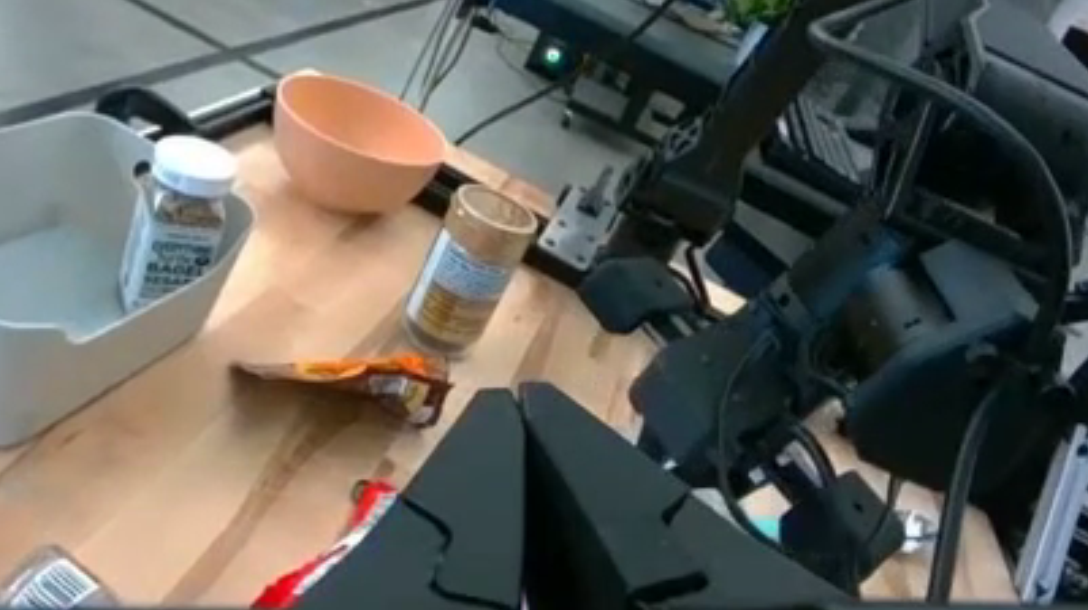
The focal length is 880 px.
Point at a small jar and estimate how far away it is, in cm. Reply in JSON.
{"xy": [166, 258], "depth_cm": 49.2}
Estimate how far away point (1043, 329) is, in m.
0.292
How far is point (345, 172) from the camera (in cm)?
68.5
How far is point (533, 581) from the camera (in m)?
0.087
